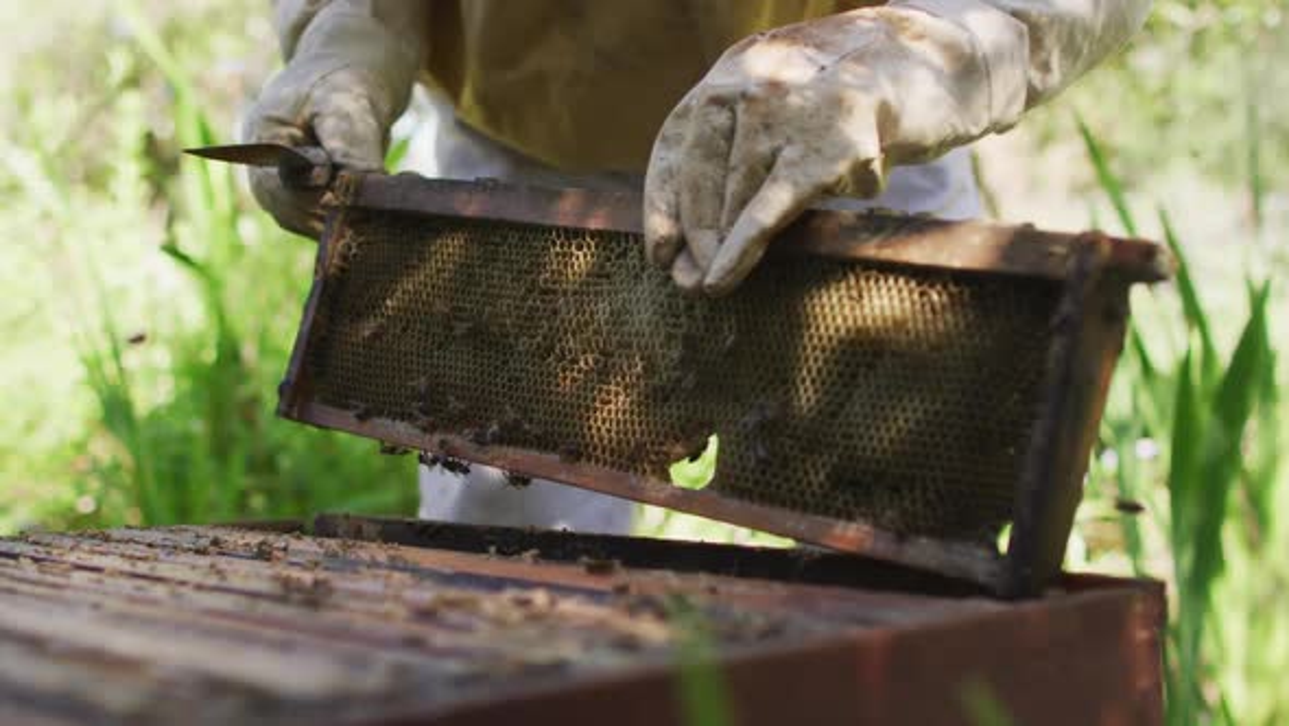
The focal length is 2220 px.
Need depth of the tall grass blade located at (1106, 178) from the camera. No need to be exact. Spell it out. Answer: Six feet.
